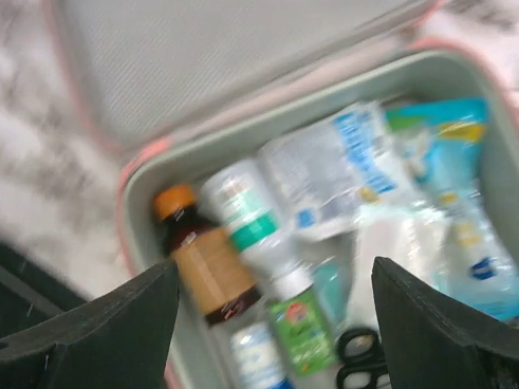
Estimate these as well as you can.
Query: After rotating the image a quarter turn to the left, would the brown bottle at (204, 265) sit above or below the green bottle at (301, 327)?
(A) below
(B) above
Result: (A) below
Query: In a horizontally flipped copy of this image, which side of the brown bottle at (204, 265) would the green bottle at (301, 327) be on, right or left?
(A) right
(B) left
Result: (B) left
